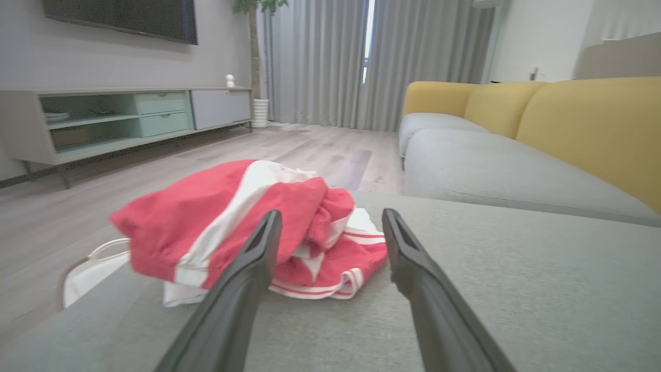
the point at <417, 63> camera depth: 3232 millimeters.
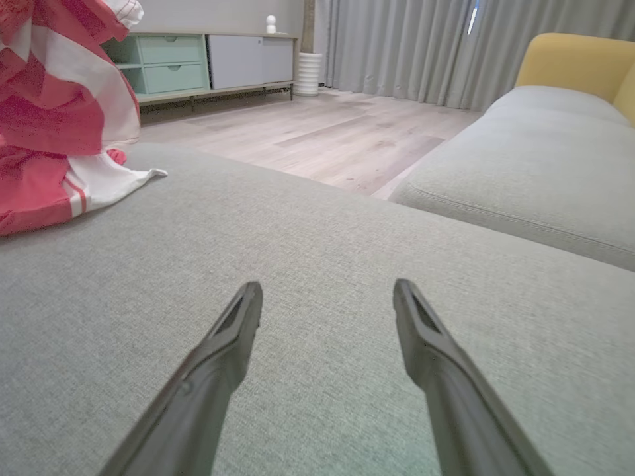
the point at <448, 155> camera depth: 624 millimeters.
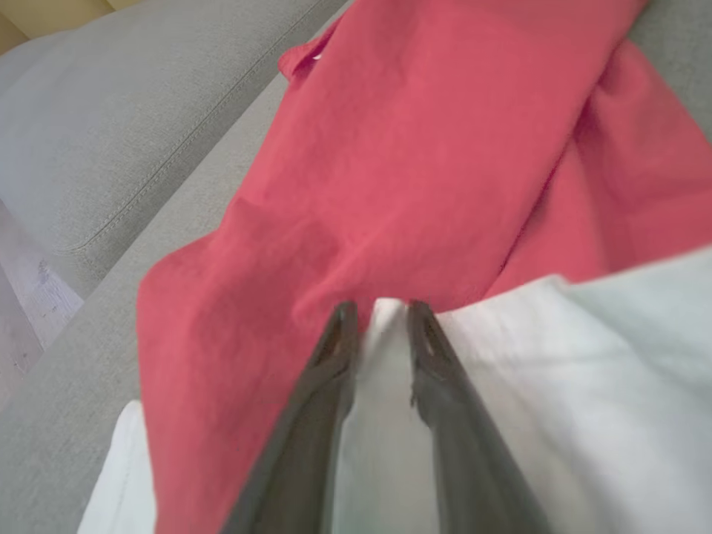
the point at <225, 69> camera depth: 426 millimeters.
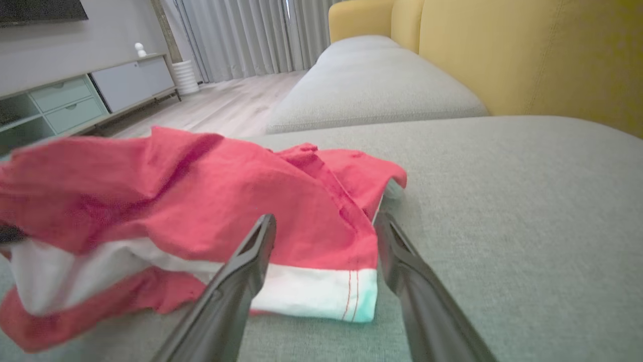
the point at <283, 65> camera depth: 3381 millimeters.
